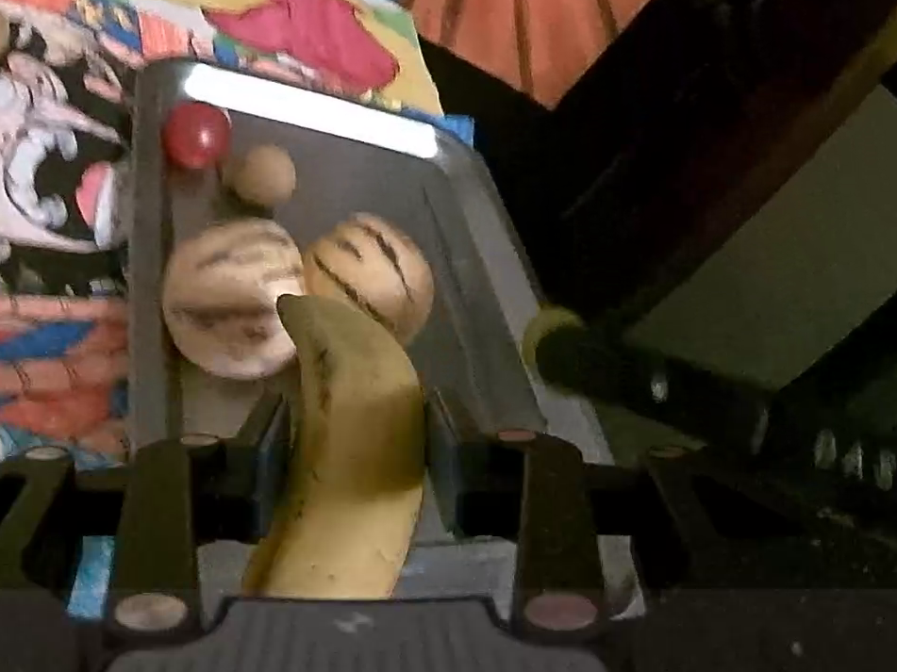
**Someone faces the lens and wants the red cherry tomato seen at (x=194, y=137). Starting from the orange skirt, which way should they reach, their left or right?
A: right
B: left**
A

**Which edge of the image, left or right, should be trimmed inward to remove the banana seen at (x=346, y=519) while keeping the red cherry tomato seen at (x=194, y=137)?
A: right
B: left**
A

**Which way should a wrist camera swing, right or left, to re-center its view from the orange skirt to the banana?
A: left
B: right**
A

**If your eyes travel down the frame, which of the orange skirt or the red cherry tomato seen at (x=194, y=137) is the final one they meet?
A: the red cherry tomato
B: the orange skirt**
A

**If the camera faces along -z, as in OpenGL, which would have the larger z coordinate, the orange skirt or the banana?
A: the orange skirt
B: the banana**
B

